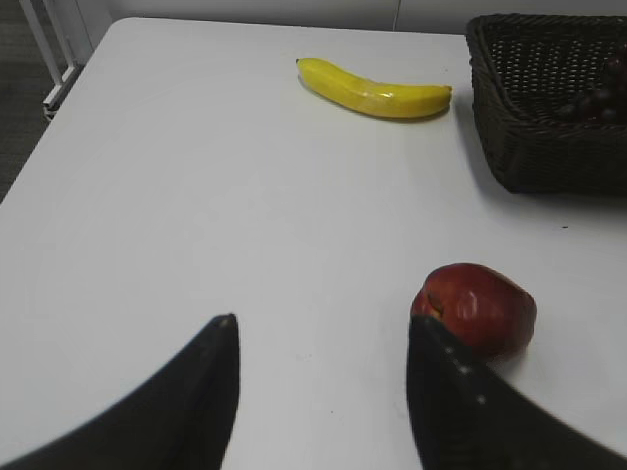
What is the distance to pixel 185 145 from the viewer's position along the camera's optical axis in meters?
0.51

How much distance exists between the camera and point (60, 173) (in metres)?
0.48

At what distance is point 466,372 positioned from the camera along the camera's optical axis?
9.0 cm

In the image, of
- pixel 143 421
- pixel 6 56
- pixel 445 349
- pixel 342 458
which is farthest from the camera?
pixel 6 56

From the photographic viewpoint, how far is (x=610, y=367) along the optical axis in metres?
0.37

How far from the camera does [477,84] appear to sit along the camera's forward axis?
49.2 cm

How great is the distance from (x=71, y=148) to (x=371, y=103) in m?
0.32

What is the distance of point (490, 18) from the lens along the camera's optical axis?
523mm

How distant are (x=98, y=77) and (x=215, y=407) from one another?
1.889 feet

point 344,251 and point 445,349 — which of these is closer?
point 445,349

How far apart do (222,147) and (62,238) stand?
17.4cm

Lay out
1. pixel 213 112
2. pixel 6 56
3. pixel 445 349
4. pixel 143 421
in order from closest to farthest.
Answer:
pixel 143 421 < pixel 445 349 < pixel 213 112 < pixel 6 56

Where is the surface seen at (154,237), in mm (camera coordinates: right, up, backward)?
(-139, -2, -432)

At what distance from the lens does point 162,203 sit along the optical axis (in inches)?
17.98

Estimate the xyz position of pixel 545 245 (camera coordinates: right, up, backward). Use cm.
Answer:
(20.7, -0.9, -44.2)

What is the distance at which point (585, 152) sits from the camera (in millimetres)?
429

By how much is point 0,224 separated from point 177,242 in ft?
0.52

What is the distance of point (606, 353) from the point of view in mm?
379

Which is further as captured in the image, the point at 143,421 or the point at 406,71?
the point at 406,71

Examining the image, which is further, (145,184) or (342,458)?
(145,184)

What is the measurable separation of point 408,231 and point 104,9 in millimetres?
528

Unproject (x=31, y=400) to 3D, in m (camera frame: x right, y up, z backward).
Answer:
(-0.192, -0.112, -0.342)

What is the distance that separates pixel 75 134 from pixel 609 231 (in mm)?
532
